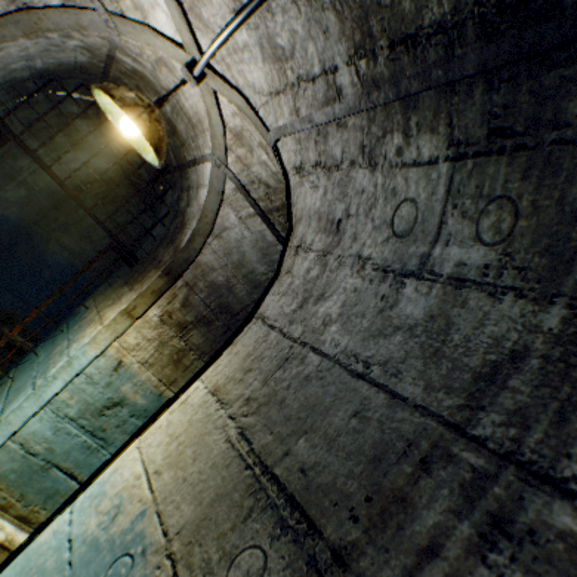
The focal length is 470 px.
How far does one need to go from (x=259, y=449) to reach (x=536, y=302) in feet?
2.59

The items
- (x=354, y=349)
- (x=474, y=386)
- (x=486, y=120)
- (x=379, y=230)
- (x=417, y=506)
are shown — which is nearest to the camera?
(x=417, y=506)

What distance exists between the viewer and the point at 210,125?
3077mm

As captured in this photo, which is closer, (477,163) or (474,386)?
(474,386)

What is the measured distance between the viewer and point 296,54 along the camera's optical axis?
1896 millimetres

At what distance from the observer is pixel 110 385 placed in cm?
354

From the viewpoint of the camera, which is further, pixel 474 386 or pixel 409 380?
pixel 409 380

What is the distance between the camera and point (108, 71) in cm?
368

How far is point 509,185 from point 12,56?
3481 millimetres

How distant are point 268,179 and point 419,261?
77.6 inches

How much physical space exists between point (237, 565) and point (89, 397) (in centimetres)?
284

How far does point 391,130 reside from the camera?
1.50 meters

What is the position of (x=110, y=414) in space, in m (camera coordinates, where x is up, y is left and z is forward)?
(-0.98, 1.35, 3.56)

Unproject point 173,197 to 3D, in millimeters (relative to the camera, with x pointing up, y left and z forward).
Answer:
(826, 1067, 4592)

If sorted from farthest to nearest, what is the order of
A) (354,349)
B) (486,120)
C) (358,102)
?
(358,102) > (354,349) > (486,120)

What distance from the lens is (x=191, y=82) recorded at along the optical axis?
2672 mm

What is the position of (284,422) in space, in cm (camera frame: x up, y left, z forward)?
(-38, 1, 130)

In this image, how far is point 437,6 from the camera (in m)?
1.24

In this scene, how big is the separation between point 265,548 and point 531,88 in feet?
3.78

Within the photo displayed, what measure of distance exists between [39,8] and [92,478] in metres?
2.68

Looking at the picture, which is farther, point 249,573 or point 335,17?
point 335,17

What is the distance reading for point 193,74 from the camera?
2.62m

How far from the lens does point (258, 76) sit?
2.25 m
